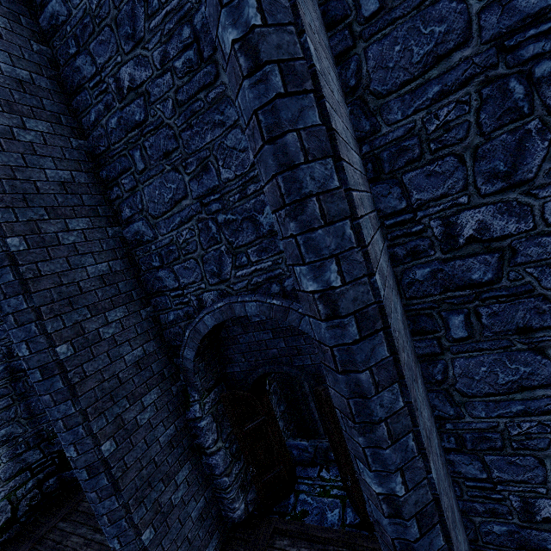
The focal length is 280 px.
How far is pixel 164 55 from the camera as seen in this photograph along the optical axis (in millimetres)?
3713

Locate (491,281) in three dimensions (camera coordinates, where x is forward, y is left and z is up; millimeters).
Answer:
(2877, -2252, -67)

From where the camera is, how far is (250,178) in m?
3.65

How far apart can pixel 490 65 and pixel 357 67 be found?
3.86ft

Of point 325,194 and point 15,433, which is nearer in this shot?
point 325,194

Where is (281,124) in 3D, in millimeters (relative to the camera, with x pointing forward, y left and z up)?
(1557, -32, 854)

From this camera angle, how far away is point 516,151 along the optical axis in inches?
100

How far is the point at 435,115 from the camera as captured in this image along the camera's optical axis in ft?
8.91

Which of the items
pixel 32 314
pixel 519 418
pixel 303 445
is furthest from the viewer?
pixel 303 445

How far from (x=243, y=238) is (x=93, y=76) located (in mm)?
3507

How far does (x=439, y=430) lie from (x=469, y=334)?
1370mm

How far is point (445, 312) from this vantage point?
312 centimetres

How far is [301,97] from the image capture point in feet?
5.16

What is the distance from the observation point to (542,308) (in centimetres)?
276

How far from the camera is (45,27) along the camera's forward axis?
4.41m

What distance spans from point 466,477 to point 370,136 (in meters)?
4.33

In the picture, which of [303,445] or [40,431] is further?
[40,431]

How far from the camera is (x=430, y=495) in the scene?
6.35 feet

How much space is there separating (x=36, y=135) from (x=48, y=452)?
8670 mm

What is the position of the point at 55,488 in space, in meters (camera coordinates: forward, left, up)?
(7.91, 6.32, -6.12)

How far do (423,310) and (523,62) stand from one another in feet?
7.99

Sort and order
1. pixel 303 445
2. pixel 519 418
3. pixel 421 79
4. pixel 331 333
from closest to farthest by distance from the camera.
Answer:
1. pixel 331 333
2. pixel 421 79
3. pixel 519 418
4. pixel 303 445

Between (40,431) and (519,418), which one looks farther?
(40,431)
